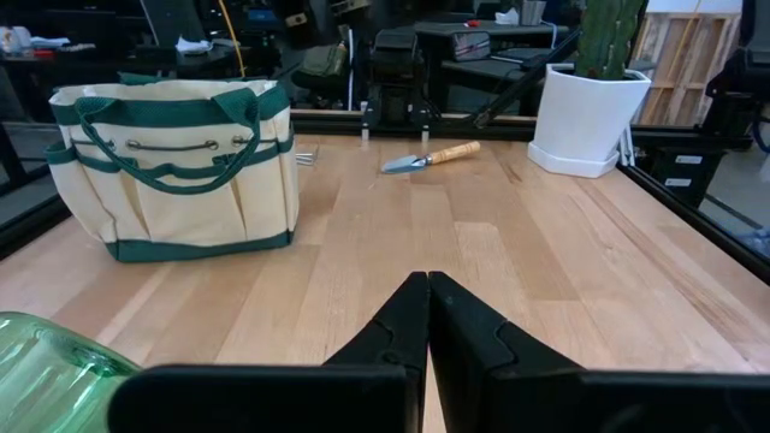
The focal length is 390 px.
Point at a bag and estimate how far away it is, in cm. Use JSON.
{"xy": [172, 161], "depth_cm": 30.9}
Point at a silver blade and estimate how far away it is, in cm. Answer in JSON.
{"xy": [407, 164], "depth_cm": 58.7}
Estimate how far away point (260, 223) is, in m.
0.364
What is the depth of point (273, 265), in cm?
37.0
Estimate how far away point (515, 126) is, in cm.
75.3
